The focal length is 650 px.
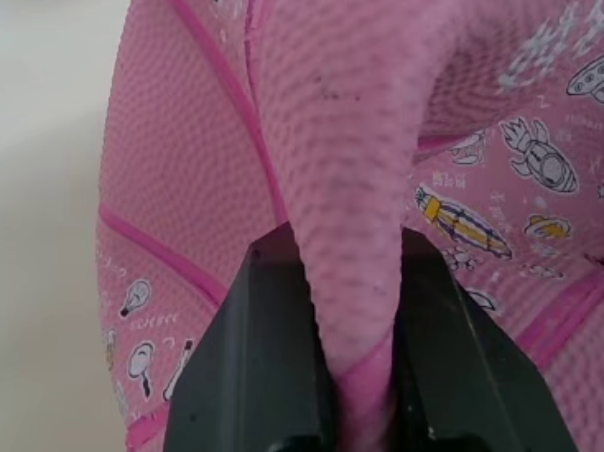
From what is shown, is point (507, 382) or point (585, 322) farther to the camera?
point (585, 322)

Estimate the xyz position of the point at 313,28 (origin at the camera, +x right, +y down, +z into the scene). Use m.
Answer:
(0.001, -0.021, 0.068)

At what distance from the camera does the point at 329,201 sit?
64mm

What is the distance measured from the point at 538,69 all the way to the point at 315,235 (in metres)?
0.046

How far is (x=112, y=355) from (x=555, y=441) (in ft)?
0.334

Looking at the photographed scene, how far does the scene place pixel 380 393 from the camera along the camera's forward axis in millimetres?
64

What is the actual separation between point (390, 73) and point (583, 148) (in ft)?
0.352

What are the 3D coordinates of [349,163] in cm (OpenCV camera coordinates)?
(0.5, -0.6, 6.3)

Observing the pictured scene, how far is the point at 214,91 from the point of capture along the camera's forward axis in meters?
0.115

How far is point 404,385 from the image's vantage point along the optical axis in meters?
0.062

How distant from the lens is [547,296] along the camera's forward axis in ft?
0.452

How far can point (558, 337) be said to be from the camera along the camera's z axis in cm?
12.4

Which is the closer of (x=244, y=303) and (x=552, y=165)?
(x=244, y=303)

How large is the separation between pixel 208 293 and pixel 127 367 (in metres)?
0.026

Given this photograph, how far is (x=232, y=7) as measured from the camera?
86 millimetres

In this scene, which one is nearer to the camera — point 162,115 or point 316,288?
point 316,288

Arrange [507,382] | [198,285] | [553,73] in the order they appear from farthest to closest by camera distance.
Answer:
1. [198,285]
2. [553,73]
3. [507,382]

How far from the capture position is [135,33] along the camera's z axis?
130mm

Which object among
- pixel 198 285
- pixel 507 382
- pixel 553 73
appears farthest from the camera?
pixel 198 285

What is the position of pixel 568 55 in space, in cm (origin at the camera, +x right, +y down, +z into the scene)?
(3.8, -2.5, 9.3)

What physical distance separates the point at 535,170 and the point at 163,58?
0.301 ft

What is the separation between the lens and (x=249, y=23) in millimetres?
79

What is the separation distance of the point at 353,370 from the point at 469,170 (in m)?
0.109
